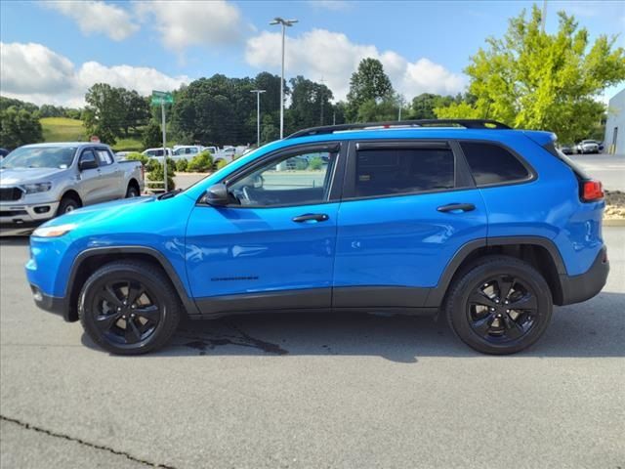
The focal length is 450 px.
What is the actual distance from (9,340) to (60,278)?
3.29 feet

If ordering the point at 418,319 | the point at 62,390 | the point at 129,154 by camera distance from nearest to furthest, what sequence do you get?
1. the point at 62,390
2. the point at 418,319
3. the point at 129,154

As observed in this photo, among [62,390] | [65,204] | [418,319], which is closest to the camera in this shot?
[62,390]

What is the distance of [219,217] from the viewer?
3449 mm

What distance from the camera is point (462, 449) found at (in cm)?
245

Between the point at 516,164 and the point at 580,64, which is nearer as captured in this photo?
the point at 516,164

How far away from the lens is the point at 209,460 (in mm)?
2393

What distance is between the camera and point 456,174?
3.52 m

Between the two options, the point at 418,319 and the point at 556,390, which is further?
the point at 418,319

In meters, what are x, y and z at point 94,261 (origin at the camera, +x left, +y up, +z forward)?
(1.77, -0.22, 3.69)

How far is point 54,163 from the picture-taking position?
9.34 m

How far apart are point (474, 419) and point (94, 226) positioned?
303cm

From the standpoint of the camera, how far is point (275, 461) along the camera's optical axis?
2.38 meters

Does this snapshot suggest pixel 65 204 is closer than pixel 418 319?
No

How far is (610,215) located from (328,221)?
29.2ft

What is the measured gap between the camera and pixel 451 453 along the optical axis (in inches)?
95.2

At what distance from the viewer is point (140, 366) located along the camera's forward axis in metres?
3.48

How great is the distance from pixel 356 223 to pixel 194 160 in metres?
28.8

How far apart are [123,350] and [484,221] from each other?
3.00m

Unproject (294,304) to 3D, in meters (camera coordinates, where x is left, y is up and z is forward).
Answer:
(0.14, -0.55, 3.55)

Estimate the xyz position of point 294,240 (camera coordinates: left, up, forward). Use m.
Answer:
(0.14, -0.05, 3.41)

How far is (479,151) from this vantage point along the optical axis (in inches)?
140

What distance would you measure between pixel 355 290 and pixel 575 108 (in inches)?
386
